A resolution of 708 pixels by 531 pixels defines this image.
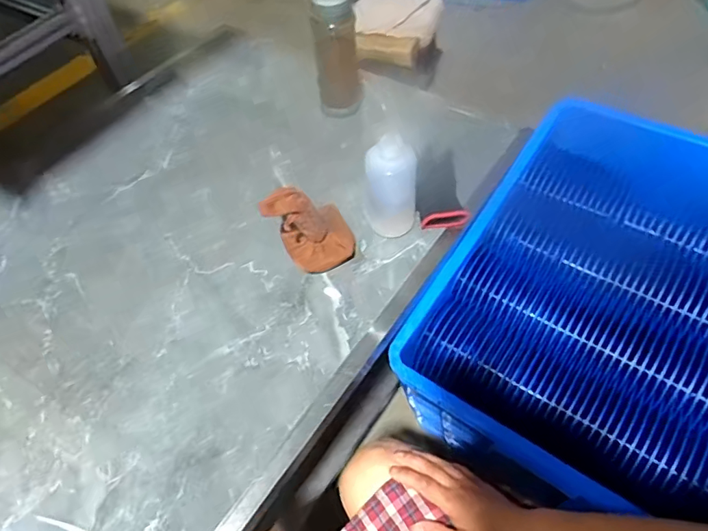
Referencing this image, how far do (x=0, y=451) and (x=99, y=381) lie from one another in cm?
13.2

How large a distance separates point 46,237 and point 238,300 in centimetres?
36.7

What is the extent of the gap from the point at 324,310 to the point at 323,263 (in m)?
0.072

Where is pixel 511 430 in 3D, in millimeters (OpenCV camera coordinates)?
(206, 215, 648)

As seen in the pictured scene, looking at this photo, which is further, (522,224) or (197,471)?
(522,224)

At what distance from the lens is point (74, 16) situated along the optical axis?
1.133 m

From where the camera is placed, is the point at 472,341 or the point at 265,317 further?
the point at 472,341

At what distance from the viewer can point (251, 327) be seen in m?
0.690

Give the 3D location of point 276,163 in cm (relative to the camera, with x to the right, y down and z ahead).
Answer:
(-14.0, -18.6, 89.8)

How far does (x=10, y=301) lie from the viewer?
74.6cm

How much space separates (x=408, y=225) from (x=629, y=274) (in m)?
0.372

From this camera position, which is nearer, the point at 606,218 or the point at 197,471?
the point at 197,471

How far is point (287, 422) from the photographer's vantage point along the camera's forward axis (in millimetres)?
606

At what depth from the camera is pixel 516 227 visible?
0.850 metres

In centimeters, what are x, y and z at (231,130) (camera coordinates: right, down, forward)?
(-23.5, -26.0, 95.1)

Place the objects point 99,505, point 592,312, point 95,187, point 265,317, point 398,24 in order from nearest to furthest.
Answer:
point 99,505
point 265,317
point 592,312
point 95,187
point 398,24

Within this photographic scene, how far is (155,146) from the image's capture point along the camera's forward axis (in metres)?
0.952

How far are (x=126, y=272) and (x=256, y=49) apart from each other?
65.3 cm

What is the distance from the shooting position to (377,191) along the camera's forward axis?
0.721 metres

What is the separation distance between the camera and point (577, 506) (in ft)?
2.152

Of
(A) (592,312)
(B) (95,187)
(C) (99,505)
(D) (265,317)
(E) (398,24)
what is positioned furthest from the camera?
(E) (398,24)

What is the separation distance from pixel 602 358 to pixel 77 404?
0.742m

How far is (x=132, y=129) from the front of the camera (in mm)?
1004
